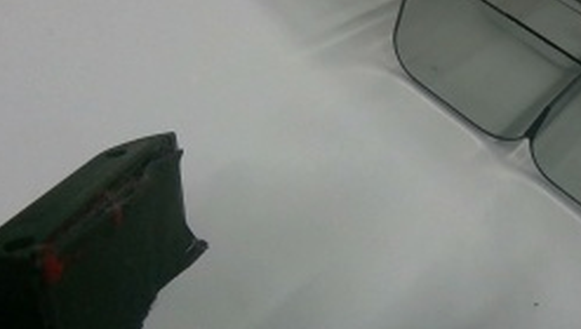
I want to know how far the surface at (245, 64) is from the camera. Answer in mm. Close to 182 mm.
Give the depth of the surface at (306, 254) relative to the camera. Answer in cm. 13.9 cm.
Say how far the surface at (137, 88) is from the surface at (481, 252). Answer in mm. Best guess: 118 mm.
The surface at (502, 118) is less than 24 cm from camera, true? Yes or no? yes
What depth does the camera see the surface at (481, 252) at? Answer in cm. I'd estimate 14.3 cm.
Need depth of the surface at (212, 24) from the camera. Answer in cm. Somewhere near 19.3 cm.
